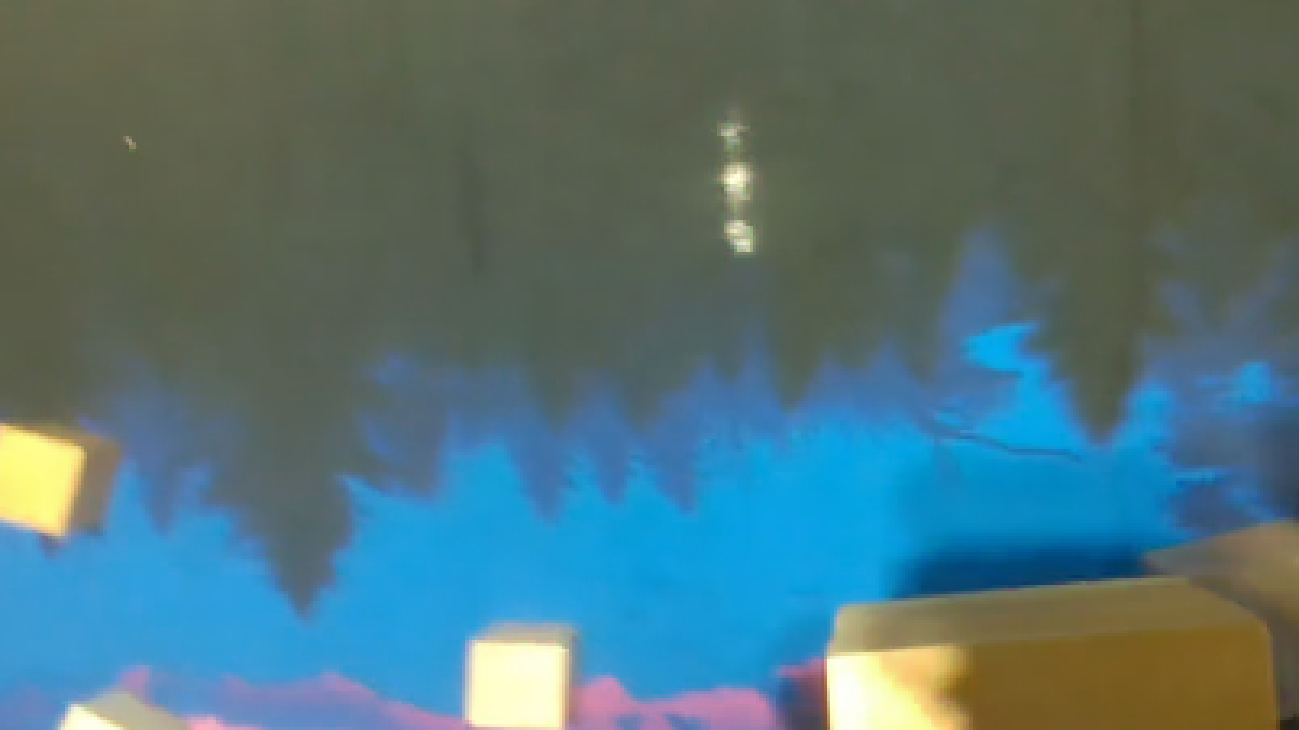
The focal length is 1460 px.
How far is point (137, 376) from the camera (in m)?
0.50
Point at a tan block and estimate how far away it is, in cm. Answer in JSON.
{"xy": [46, 486], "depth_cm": 47.7}
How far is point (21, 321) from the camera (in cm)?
50.3
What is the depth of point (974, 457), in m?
0.51
